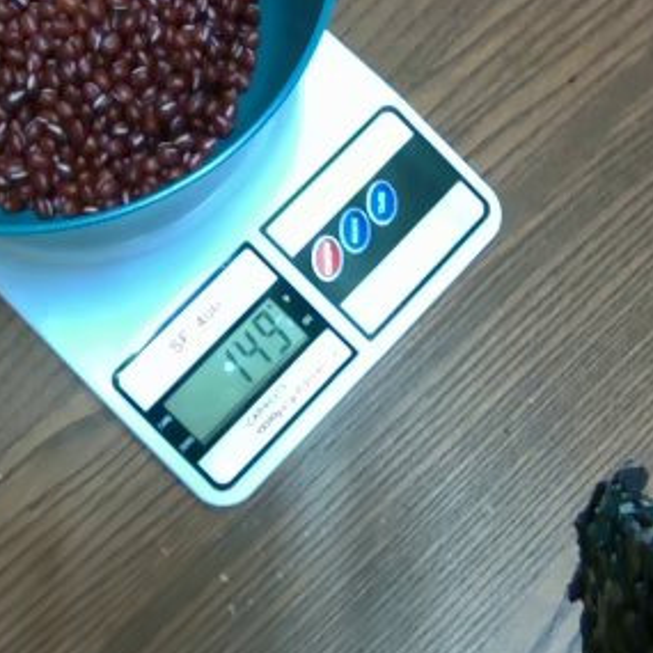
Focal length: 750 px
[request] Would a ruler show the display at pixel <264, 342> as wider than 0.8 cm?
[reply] Yes
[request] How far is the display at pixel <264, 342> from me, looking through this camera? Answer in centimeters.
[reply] 26.0 cm or so.
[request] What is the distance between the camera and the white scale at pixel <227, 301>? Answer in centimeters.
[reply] That's 25.9 cm.
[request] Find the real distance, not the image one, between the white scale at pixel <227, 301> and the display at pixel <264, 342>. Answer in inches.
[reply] 0.8 in
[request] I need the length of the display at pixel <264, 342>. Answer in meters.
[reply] 0.051 m end to end.
